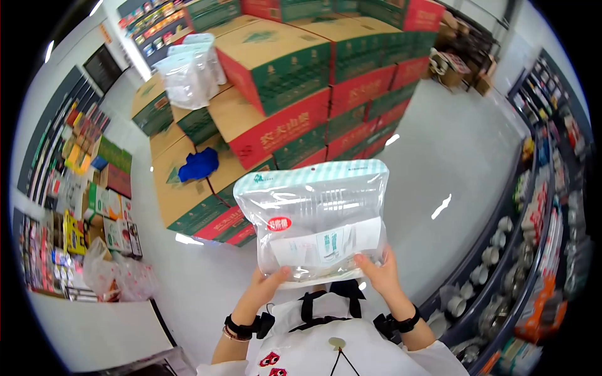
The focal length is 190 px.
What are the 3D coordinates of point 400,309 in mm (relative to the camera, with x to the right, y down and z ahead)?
(194, 238, 303)

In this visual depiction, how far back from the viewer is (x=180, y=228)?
677 millimetres

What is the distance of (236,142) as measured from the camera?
1.779 feet

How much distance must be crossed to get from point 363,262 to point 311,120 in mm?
552

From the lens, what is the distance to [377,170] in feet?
1.122

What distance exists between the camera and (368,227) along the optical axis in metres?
0.301

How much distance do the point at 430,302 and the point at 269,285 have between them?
1.440m

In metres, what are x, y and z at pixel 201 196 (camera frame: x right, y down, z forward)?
(-0.396, 0.019, 0.665)

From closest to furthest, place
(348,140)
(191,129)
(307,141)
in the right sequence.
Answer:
(191,129) → (307,141) → (348,140)

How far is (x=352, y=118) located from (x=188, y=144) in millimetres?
772

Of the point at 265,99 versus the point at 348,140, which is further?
the point at 348,140

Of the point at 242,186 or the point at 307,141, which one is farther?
the point at 307,141

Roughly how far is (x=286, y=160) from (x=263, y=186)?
496 millimetres

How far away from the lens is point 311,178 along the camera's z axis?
0.329 meters

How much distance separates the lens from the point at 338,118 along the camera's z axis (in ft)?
2.608

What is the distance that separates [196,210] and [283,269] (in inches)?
20.62

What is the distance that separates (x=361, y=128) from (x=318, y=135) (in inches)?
13.18

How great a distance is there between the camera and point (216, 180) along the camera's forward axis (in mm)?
683

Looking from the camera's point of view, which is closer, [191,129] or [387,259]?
[387,259]

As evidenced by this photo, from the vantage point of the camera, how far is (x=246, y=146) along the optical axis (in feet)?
1.943

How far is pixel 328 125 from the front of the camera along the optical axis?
79.3cm

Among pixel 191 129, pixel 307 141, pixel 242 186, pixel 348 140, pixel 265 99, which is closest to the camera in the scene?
pixel 242 186

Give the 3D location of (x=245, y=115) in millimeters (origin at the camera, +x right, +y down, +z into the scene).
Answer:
(-188, -243, 558)
